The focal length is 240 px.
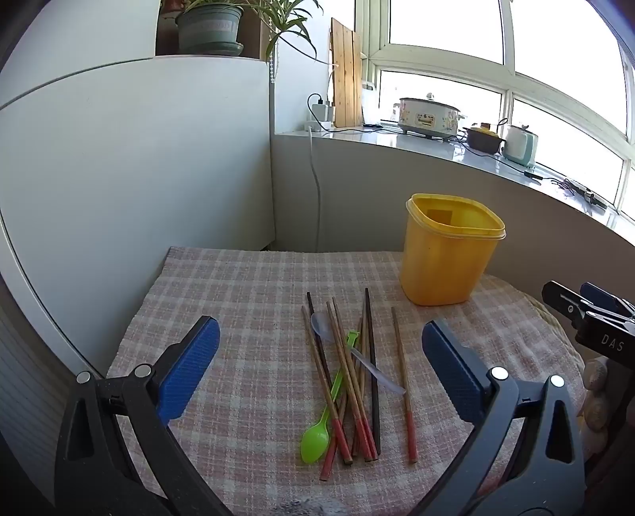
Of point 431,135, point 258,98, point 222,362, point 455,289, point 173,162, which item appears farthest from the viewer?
point 431,135

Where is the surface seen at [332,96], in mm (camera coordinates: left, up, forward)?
(-52, 536, 733)

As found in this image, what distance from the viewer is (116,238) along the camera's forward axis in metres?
0.309

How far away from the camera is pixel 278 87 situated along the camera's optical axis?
51.5 cm

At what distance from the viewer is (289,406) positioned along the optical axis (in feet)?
0.704

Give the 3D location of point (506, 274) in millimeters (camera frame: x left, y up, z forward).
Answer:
(-426, -54, 432)

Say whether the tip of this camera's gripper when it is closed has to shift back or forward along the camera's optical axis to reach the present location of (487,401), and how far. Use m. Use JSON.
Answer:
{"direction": "back", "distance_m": 0.079}

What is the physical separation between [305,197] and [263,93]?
0.954ft

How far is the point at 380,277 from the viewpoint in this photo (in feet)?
1.292

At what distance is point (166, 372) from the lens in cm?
6.2

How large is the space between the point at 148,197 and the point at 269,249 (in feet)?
1.446

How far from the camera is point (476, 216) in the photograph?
33.7 centimetres

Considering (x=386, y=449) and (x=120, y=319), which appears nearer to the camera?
(x=386, y=449)

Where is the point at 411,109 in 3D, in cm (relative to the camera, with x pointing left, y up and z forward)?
(-35.6, 53.6, 77.3)

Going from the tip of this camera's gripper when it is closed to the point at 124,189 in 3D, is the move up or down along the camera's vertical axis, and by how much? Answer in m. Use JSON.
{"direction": "up", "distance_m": 0.133}

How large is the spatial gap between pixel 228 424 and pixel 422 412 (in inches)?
7.96

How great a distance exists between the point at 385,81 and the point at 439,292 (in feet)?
3.789

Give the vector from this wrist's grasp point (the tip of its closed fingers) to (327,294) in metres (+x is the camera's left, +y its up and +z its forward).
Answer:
(-0.014, -0.031, 0.230)

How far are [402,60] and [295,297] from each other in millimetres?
1181

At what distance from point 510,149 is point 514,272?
629mm

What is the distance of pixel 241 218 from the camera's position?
0.585m

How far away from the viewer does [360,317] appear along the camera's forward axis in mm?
322

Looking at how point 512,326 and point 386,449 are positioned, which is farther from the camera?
point 512,326

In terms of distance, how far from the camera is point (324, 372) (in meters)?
0.247

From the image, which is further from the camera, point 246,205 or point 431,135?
point 431,135

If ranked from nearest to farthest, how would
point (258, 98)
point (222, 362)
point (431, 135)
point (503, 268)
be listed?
point (222, 362)
point (503, 268)
point (258, 98)
point (431, 135)

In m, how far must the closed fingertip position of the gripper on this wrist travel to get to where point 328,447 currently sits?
0.148
